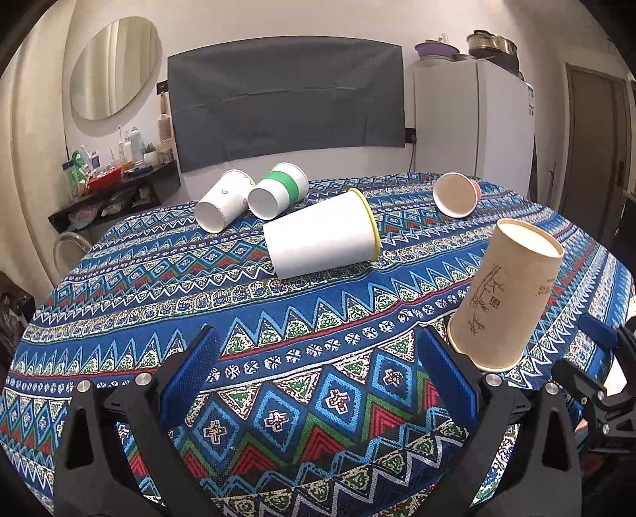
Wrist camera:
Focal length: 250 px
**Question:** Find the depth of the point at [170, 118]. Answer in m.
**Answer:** 0.85 metres.

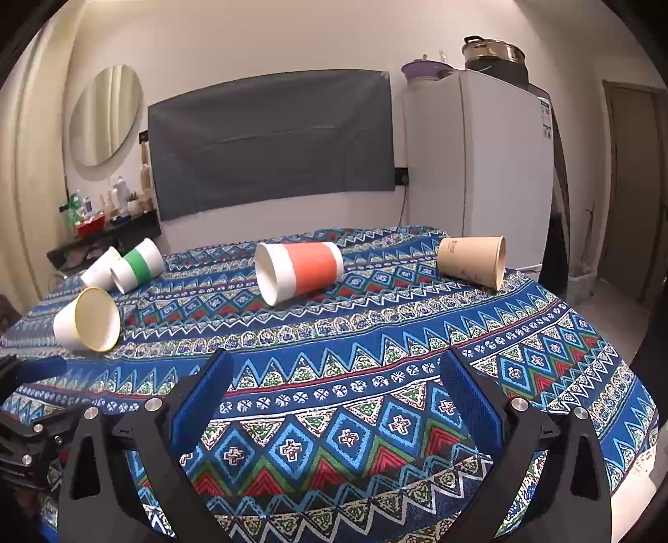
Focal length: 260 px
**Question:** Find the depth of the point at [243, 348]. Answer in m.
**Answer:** 0.22 metres.

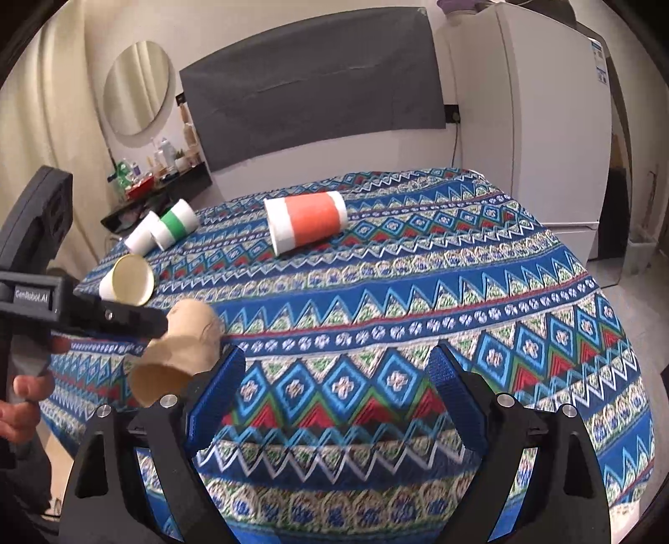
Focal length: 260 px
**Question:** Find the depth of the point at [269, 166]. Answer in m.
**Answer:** 1.12 metres.

